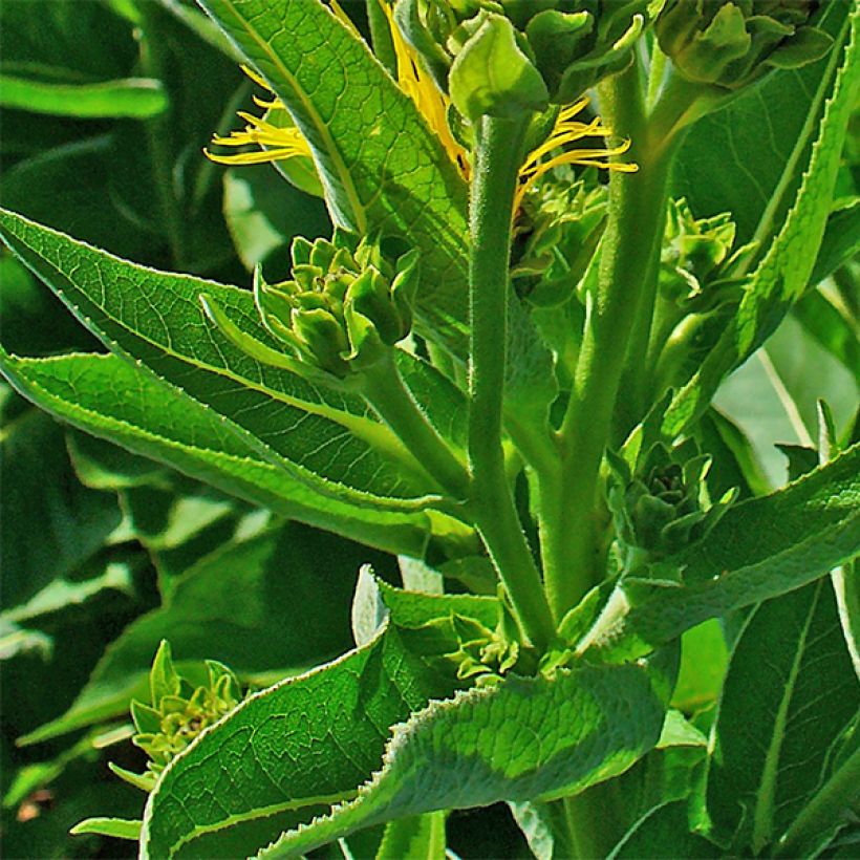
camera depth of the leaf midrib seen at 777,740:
21.8 inches.
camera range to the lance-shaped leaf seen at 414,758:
16.5 inches.
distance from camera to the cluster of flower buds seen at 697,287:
19.8 inches.
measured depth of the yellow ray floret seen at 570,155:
17.6 inches.
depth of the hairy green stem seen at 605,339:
18.5 inches.
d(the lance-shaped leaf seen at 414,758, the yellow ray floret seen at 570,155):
5.1 inches.
